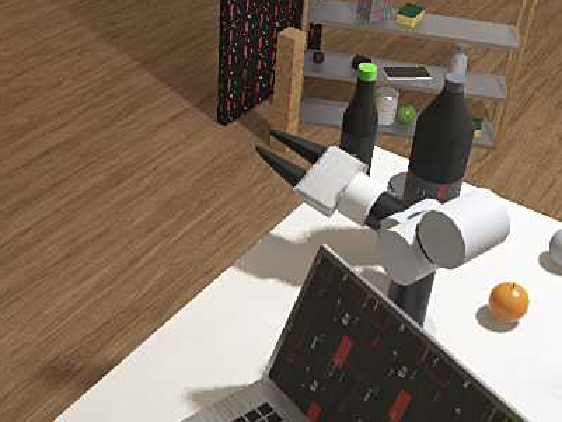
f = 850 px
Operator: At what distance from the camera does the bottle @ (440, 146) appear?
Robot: 1221 millimetres
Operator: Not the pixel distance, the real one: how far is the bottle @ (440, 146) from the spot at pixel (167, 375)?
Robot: 497 millimetres
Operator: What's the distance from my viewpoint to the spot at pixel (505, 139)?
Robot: 2827 millimetres
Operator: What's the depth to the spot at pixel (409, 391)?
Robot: 951 millimetres
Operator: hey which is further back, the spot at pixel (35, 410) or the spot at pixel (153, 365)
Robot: The spot at pixel (35, 410)
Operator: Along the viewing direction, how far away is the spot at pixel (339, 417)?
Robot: 1028 millimetres
